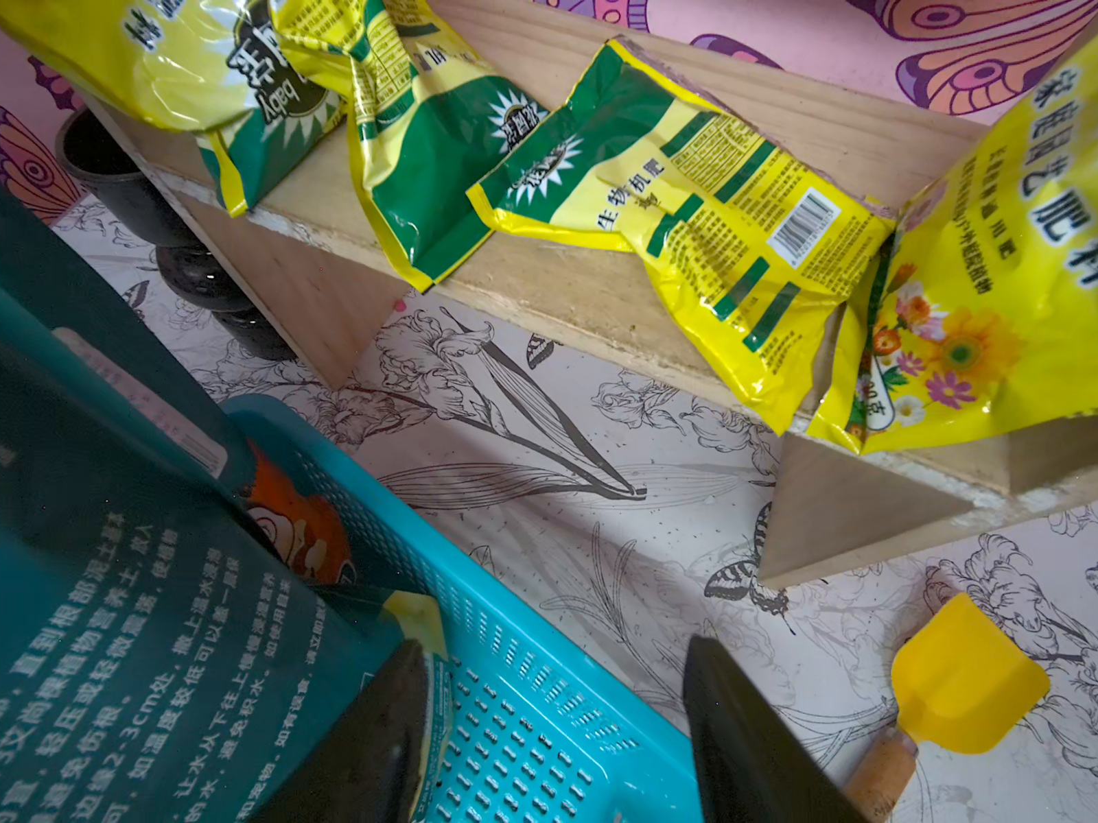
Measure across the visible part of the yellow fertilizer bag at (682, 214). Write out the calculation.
Real size ~ 14.0 cm
Edges: (547, 117), (827, 319)
Size in pixels = sqrt((827 - 547)**2 + (319 - 117)**2) = 345 px
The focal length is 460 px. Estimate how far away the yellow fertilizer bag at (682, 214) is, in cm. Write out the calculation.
Distance = focal length * real size / size in pixels = 460 * 14.0 / 345 = 18.7 cm
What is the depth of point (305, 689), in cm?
16.0
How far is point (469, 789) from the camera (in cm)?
28.8
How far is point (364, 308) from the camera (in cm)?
40.0
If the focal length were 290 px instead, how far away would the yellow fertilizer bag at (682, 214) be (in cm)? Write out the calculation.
Distance = focal length * real size / size in pixels = 290 * 14.0 / 345 = 11.8 cm
